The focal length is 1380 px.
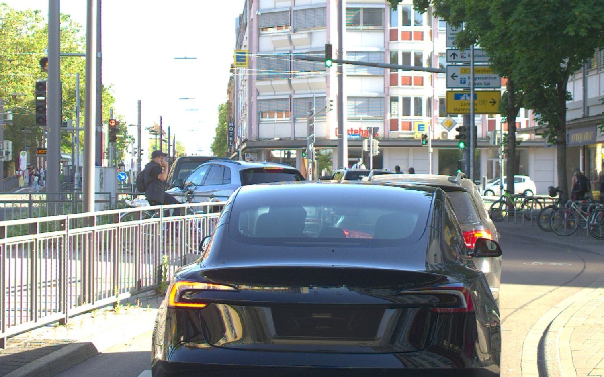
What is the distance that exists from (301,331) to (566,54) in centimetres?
2687

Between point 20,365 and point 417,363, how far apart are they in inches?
161

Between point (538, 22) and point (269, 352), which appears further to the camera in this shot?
point (538, 22)

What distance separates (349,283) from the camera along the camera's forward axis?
664 cm

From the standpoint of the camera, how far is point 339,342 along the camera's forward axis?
661 centimetres

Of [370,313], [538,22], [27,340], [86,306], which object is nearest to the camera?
[370,313]

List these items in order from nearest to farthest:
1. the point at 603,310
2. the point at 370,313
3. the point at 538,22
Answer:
the point at 370,313, the point at 603,310, the point at 538,22

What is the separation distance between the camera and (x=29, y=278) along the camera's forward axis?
10.6m

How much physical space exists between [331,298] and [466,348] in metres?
0.71

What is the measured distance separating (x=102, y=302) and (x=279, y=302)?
6.08 metres

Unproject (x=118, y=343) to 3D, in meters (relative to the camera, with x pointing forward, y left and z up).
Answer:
(11.39, 1.52, -1.27)

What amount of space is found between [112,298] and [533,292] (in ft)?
20.9

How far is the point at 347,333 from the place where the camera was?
6613 mm

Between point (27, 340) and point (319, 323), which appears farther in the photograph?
point (27, 340)

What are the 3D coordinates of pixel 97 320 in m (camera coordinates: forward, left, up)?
(12.29, 1.83, -1.18)

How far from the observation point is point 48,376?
949 cm

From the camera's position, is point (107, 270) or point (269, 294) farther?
point (107, 270)

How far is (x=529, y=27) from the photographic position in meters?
28.2

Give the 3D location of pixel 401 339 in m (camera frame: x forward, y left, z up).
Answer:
(6.61, -0.48, -0.72)

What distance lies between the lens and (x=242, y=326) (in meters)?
6.69

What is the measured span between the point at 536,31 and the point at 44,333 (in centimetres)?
1866

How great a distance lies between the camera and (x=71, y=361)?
10.1 metres

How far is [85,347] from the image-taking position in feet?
35.0
